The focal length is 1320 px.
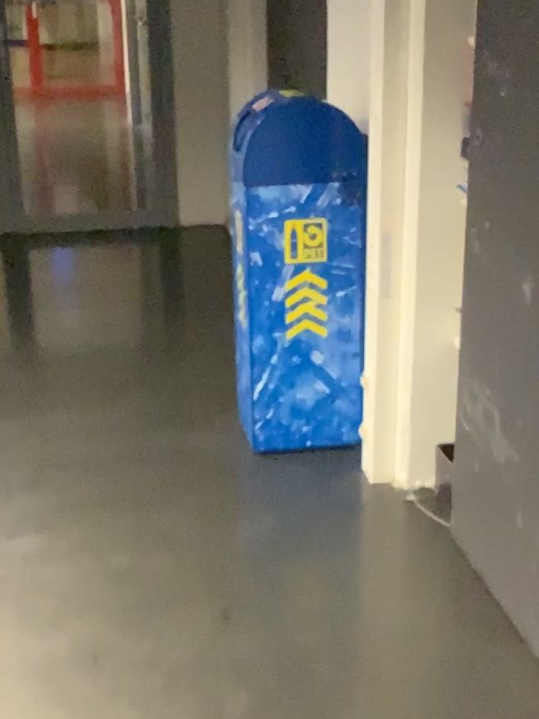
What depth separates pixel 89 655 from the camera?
9.80ft

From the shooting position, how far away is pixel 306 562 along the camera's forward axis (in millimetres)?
3454

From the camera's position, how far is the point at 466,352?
336cm

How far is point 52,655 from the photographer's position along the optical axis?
9.80ft

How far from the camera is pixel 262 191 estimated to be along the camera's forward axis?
401cm

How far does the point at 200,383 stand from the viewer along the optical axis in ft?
16.0

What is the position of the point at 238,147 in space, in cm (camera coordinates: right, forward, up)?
(-9, 401, 62)

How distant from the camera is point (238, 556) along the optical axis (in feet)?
11.5

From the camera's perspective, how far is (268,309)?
4.12 meters

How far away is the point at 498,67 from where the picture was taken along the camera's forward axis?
9.86 feet
